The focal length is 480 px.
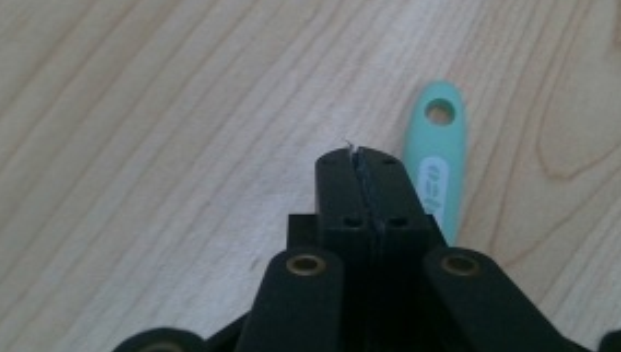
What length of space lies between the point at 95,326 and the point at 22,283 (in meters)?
0.022

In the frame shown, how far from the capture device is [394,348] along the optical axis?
0.272 ft

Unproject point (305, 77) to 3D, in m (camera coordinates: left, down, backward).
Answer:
(0.001, -0.027, -0.129)

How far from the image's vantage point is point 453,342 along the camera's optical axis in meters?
0.063

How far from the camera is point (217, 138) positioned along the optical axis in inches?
4.96

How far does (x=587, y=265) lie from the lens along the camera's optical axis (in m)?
0.116

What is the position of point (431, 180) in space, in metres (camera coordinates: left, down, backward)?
(-0.029, 0.001, -0.115)

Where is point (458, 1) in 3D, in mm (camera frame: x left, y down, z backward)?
(-42, -49, -132)

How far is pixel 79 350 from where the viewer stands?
11.5cm

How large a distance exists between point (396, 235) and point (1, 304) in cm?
10.3

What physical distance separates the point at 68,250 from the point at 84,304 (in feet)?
0.047

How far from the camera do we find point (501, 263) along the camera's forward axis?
0.383ft

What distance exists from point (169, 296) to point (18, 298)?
3.8cm

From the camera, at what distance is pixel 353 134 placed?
0.411 feet

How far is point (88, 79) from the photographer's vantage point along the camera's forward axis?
0.429 feet

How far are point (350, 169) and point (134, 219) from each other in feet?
0.200

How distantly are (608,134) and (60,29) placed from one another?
6.03 inches

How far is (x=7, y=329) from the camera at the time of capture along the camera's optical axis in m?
0.117
